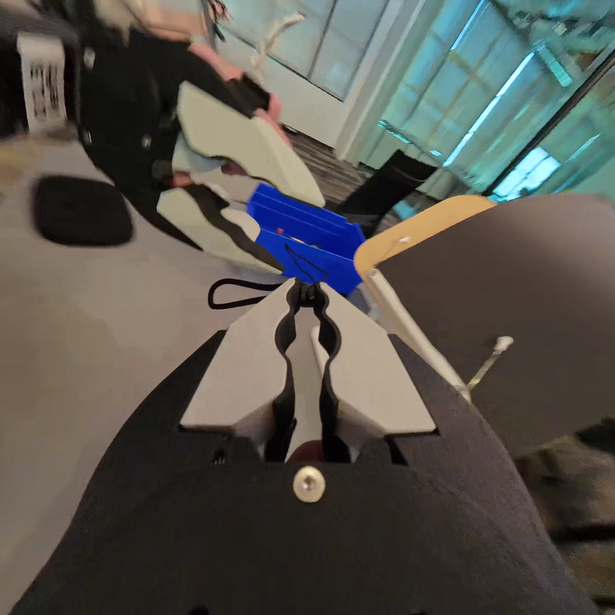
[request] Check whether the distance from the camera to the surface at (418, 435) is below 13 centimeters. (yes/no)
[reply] yes
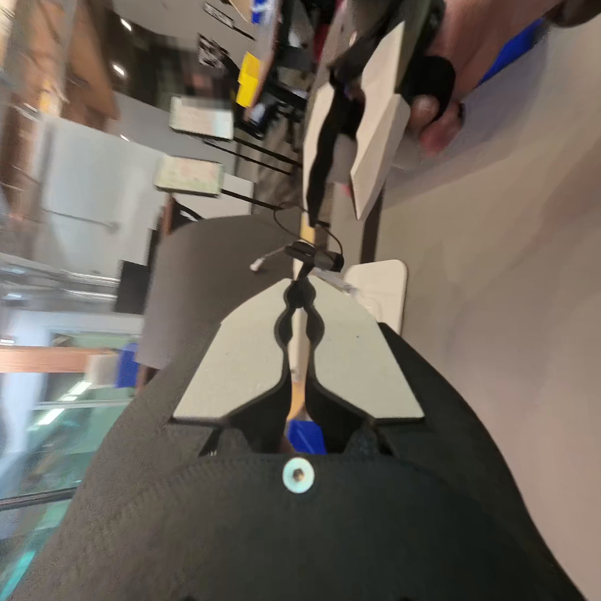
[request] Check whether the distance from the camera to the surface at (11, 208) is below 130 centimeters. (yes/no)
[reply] no
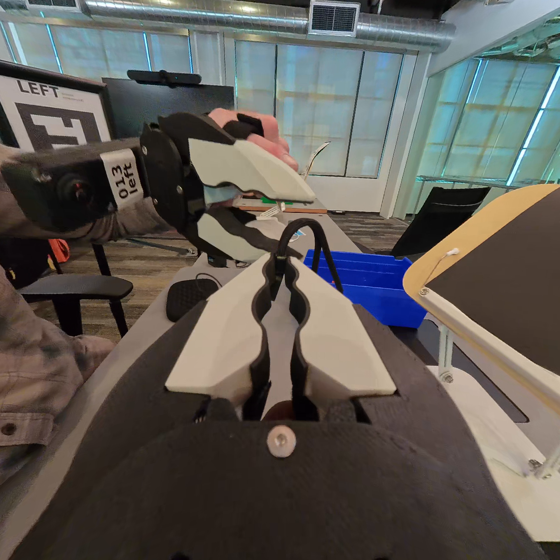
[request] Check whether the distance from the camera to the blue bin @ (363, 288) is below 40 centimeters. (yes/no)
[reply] no
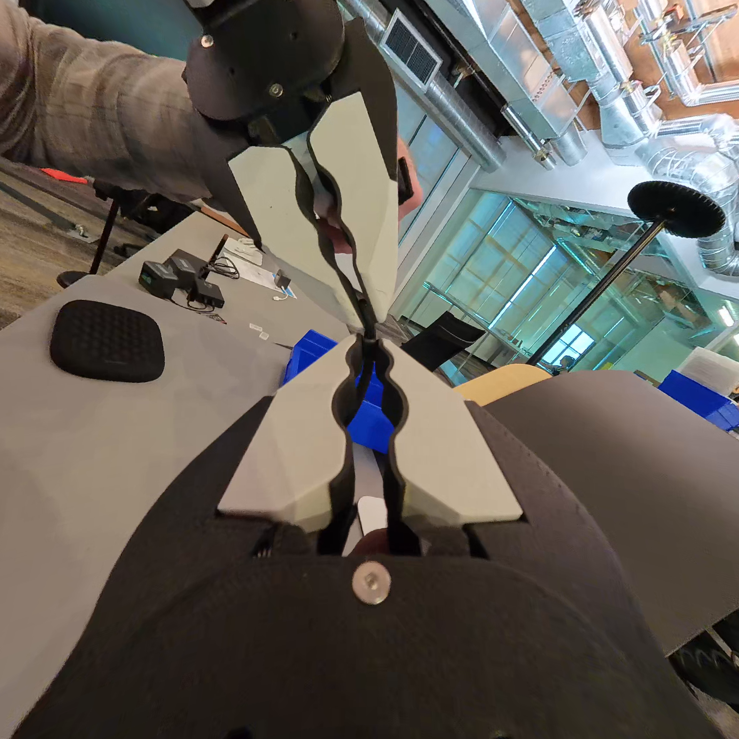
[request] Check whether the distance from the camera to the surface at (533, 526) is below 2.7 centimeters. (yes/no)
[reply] no
